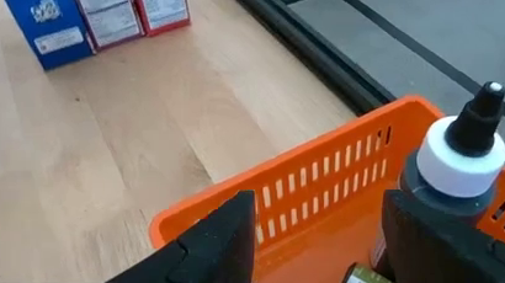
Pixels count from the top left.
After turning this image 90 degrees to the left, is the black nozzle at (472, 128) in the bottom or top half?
Top
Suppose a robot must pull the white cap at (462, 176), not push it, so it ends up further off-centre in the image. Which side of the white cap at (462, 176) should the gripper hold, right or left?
Right
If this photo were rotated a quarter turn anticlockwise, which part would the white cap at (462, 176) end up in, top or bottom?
Top
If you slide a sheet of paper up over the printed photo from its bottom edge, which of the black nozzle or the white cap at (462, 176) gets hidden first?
The white cap
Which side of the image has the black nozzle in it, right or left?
Right
